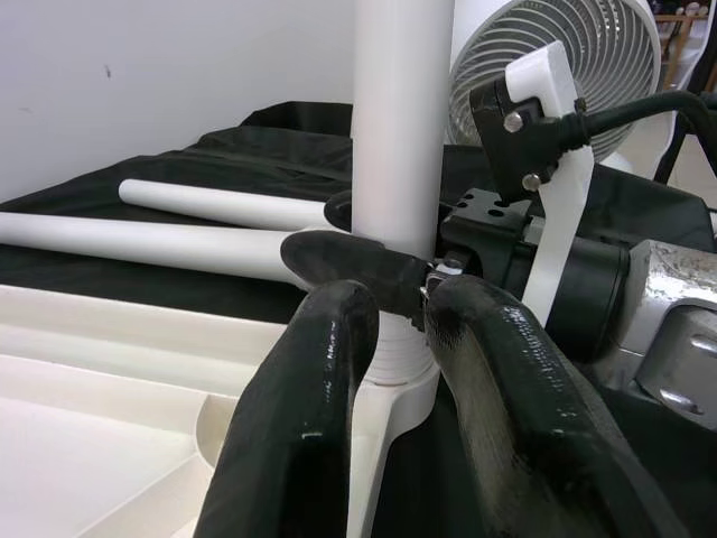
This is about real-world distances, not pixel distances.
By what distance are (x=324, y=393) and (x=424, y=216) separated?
128 mm

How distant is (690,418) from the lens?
0.484 ft

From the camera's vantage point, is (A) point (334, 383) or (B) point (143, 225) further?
(B) point (143, 225)

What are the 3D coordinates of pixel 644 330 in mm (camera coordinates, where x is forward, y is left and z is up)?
(151, -94, -20)

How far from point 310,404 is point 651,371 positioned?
0.139 m

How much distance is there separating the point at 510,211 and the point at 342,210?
7.7cm

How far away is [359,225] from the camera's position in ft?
0.621

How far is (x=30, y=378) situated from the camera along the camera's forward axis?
23.4cm

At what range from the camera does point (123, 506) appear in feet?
0.561

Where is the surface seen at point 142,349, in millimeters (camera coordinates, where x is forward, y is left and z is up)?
(259, 126, -45)

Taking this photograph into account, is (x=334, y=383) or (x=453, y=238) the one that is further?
(x=453, y=238)

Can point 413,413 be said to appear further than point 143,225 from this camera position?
No

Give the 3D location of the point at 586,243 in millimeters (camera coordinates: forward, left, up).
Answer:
(171, -84, 10)

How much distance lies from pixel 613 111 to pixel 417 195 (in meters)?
0.071

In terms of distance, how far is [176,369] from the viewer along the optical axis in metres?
0.250

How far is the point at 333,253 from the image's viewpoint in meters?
0.184

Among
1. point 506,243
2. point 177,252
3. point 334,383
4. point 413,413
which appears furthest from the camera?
point 177,252

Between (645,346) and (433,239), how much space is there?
0.085 meters

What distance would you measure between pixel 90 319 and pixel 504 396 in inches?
10.44

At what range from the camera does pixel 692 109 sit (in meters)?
0.136

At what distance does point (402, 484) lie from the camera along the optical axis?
0.210 m

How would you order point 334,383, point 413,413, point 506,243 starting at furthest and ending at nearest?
point 413,413 → point 506,243 → point 334,383

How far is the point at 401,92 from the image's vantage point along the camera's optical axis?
0.164 meters
